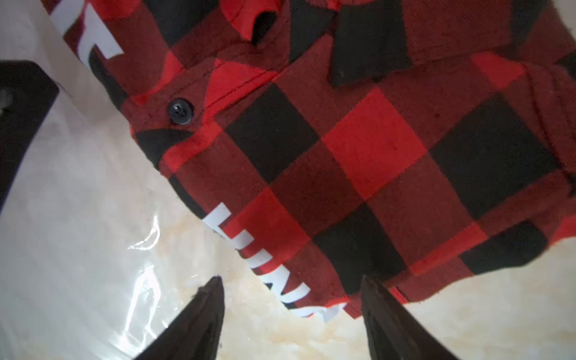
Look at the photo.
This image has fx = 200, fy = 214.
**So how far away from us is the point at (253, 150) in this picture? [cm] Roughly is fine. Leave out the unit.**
11

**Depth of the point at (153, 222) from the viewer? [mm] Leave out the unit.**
171

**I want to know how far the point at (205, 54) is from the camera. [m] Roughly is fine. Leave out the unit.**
0.10

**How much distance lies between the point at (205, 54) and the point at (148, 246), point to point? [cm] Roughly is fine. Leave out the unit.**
16

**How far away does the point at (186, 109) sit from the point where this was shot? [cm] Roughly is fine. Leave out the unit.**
11

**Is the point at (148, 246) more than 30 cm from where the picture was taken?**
no

